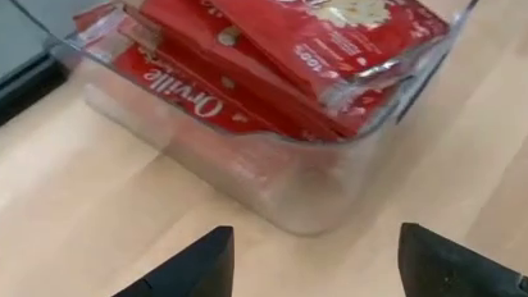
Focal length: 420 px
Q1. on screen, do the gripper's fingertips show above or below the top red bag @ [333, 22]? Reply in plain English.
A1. The gripper's fingertips appear below the top red bag @ [333, 22] in the camera image.

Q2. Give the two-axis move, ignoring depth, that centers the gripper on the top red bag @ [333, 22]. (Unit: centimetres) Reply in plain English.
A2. Relative to where the gripper currently aims, the top red bag @ [333, 22] lies 1.6 cm right and 5.7 cm up.

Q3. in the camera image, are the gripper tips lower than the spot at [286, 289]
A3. No.

